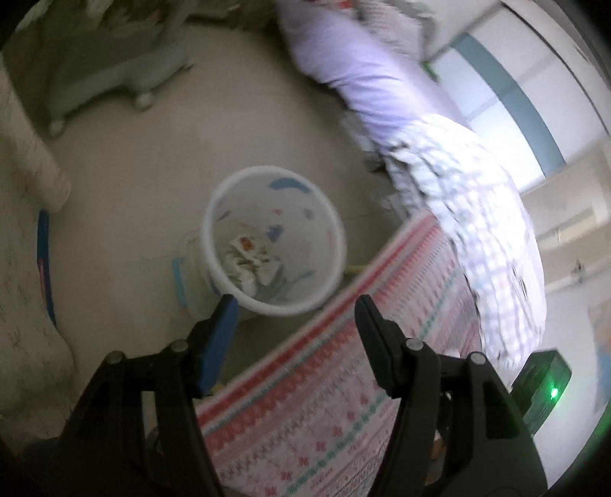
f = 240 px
Compare the depth of the spot at pixel x=428, y=106 and the spot at pixel x=412, y=333; which is closer to the camera?
[A] the spot at pixel x=412, y=333 [B] the spot at pixel x=428, y=106
=> [A]
What depth would a depth sensor at the camera report for the spot at pixel x=487, y=176?
[A] 0.417 m [B] 0.780 m
=> [A]
Of the two, the spot at pixel x=425, y=325 and the spot at pixel x=374, y=93, which is closest to the camera?
[A] the spot at pixel x=425, y=325 [B] the spot at pixel x=374, y=93
=> [A]
Is the spot at pixel x=252, y=259 more than 0.3 m from where the picture was taken?
[A] No [B] Yes
=> [B]
Depth to the spot at pixel x=279, y=88, please.
[A] 0.440 m [B] 0.875 m [C] 0.620 m
=> [B]
Q: distance between the spot at pixel x=425, y=325 and the spot at pixel x=374, y=93?
[A] 0.339 m [B] 0.650 m
=> [B]
The spot at pixel x=252, y=259 is how far from the spot at pixel x=487, y=176?
[A] 0.575 m [B] 1.459 m [C] 0.916 m
=> [A]
